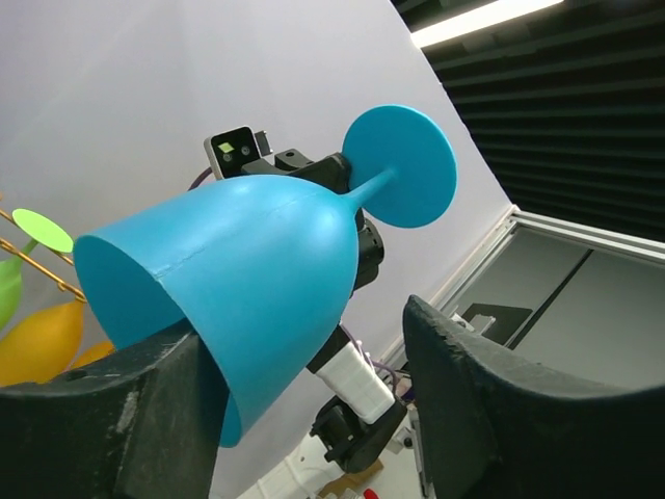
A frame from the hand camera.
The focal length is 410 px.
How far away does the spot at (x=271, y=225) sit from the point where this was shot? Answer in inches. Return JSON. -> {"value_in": 5.3}
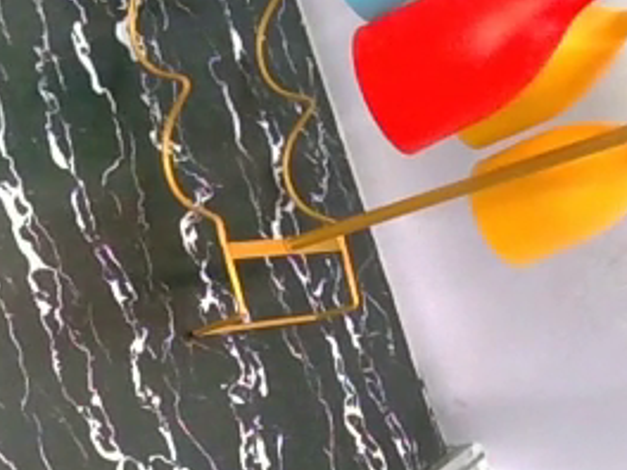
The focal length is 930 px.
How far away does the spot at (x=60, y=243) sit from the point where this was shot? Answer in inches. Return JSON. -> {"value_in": 23.2}
